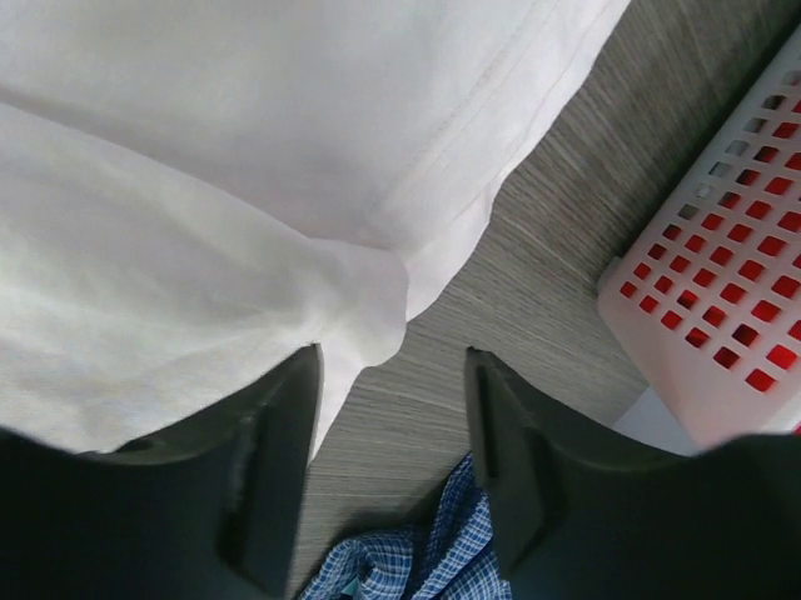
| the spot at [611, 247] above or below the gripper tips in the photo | above |
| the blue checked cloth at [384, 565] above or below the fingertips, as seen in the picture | below |
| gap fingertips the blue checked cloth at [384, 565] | 149 mm |
